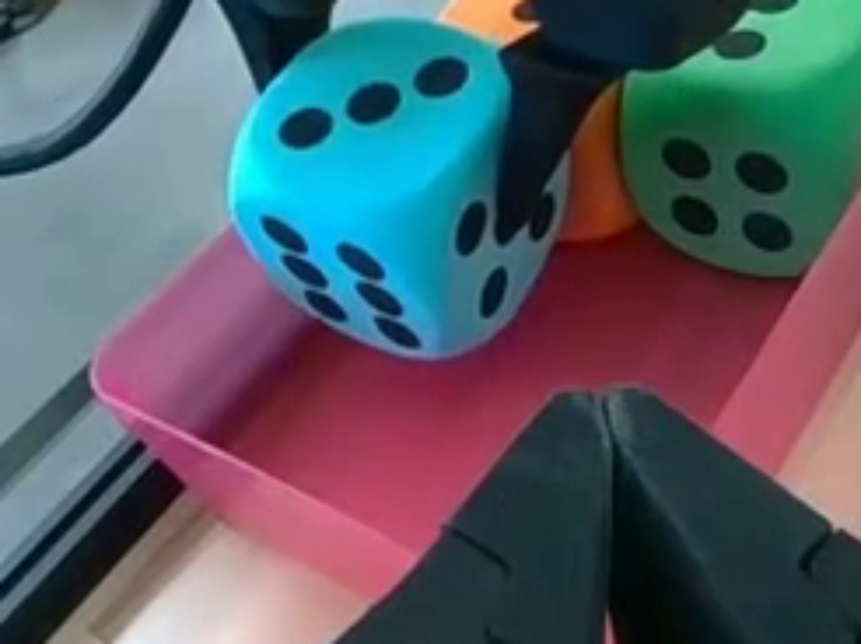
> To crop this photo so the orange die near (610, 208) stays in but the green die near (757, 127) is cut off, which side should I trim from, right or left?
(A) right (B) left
A
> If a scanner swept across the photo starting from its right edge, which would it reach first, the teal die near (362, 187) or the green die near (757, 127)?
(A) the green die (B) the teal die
A
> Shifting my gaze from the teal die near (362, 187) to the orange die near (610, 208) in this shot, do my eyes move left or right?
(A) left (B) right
B
